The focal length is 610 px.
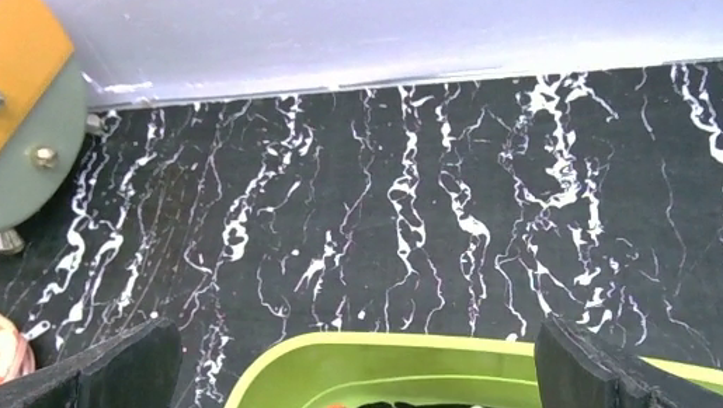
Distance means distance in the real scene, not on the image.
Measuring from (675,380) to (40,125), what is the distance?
625mm

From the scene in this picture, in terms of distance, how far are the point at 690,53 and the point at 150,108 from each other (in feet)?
1.834

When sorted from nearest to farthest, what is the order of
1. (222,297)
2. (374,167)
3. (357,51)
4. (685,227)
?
(685,227)
(222,297)
(374,167)
(357,51)

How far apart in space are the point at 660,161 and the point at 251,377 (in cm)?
38.0

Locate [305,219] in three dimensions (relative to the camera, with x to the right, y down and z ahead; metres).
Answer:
(-0.051, 0.015, 0.562)

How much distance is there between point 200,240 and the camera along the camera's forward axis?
0.576 metres

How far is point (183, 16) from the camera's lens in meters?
0.631

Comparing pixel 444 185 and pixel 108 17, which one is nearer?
pixel 444 185

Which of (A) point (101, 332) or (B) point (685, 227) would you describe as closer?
(B) point (685, 227)

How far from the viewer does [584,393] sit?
0.358ft

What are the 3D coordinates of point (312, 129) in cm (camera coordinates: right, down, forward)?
(-4.8, -7.3, 62.5)

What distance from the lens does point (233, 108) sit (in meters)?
0.669

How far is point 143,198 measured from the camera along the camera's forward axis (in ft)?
2.039

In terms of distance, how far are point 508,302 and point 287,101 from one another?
0.325 meters

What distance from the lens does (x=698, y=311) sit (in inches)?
17.02

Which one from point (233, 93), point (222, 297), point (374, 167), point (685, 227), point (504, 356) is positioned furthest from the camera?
point (233, 93)

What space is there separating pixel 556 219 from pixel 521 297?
0.259 feet

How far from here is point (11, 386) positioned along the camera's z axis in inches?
3.83

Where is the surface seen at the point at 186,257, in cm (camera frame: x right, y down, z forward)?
(-16.1, 5.0, 56.8)

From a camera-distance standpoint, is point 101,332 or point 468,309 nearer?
point 468,309

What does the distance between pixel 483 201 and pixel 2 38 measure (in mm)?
440

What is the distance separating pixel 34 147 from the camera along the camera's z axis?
0.595m

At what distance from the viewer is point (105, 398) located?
107 mm
